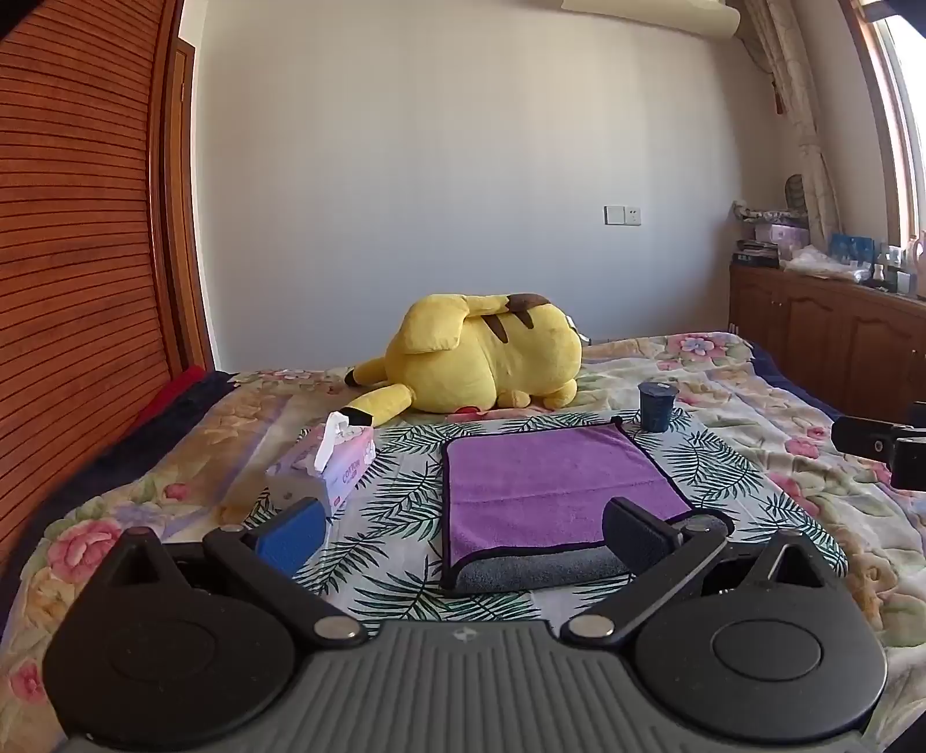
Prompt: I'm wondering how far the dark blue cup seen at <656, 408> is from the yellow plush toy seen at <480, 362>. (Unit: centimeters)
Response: 32.2

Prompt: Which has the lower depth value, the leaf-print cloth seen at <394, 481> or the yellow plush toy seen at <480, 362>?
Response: leaf-print cloth

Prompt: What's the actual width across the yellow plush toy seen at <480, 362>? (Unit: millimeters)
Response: 212

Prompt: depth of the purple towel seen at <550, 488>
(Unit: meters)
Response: 0.497

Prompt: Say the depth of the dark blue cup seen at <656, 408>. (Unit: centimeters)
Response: 61.3

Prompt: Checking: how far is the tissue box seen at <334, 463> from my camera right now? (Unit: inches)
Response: 19.0

